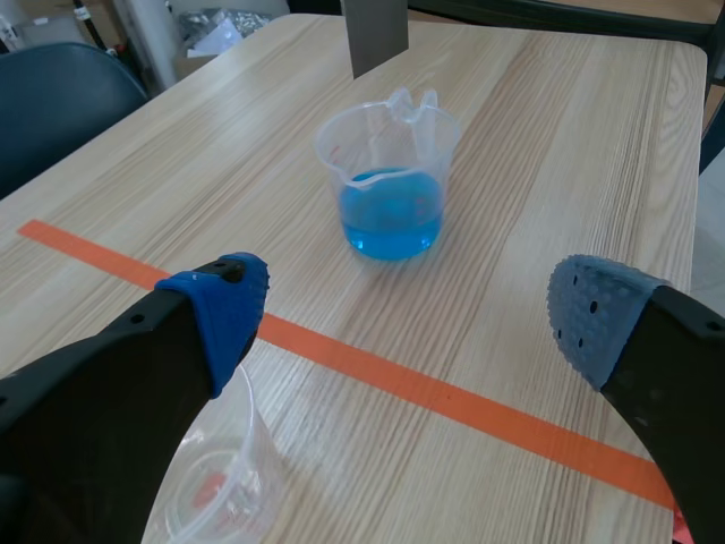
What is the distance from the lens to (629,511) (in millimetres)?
209

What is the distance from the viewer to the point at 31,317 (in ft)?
1.084

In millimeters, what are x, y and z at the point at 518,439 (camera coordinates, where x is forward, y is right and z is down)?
(237, 81, 85)

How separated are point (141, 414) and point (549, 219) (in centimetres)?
33.3

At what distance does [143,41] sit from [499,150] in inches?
91.57

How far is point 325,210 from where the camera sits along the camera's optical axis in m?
0.381

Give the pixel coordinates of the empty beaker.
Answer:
(221, 477)

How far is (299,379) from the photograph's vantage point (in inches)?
10.81

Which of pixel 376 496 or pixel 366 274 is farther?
pixel 366 274

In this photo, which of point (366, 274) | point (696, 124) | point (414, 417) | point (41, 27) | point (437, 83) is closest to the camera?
point (414, 417)

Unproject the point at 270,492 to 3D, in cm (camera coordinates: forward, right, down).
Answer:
(22.2, -4.8, 10.7)

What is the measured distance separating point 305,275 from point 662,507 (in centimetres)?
24.9

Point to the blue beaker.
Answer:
[387, 193]

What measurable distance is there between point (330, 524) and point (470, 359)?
0.398 ft

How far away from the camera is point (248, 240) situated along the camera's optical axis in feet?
1.194

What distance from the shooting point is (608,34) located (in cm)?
57.3

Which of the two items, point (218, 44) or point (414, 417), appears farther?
point (218, 44)

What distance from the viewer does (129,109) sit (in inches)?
22.21

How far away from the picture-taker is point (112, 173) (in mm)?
453
